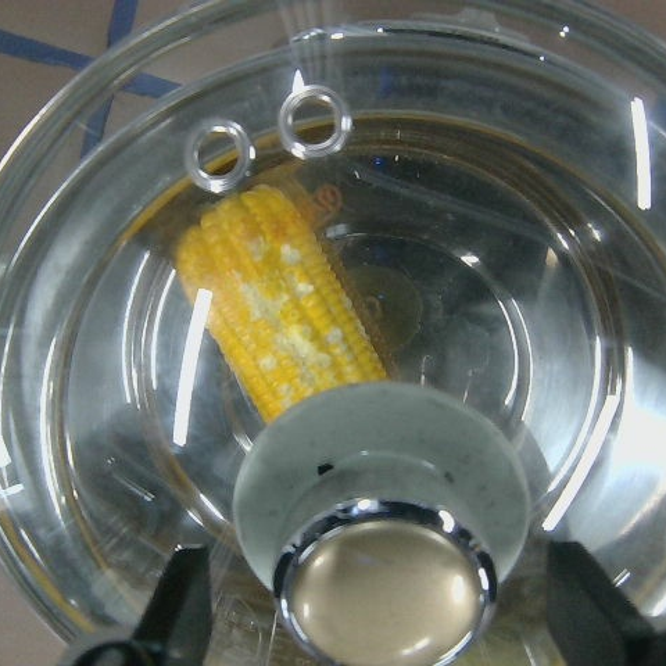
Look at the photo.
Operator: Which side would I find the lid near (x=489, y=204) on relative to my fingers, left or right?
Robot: The lid near (x=489, y=204)? right.
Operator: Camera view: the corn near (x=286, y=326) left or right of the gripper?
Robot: Left, judging by the image.
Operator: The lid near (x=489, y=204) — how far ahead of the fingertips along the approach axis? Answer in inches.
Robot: The lid near (x=489, y=204): 4 inches.
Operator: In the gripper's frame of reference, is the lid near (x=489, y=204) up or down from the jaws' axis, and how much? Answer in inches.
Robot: Shift 4 inches up.
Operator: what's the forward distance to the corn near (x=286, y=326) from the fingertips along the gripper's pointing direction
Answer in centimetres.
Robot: I'd say 6 centimetres.
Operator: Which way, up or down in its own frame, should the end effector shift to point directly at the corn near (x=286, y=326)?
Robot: Move up.
